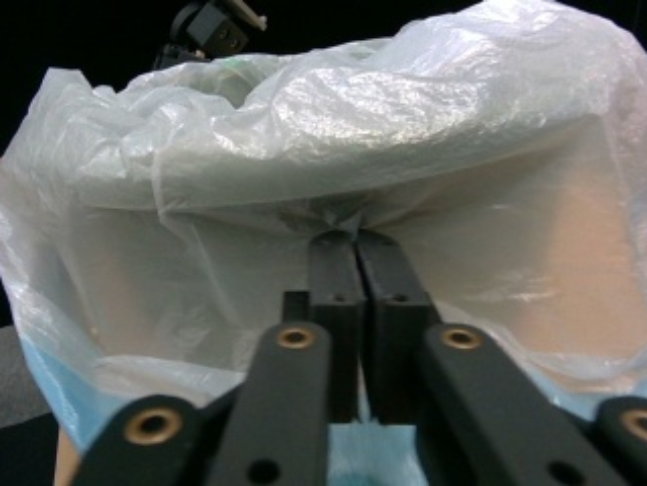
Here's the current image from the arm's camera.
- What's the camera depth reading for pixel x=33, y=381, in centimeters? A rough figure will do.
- 122 centimeters.
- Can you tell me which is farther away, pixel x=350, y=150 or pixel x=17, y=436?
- Pixel x=17, y=436.
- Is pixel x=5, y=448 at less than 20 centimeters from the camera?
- No.
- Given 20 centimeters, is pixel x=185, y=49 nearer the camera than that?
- No.
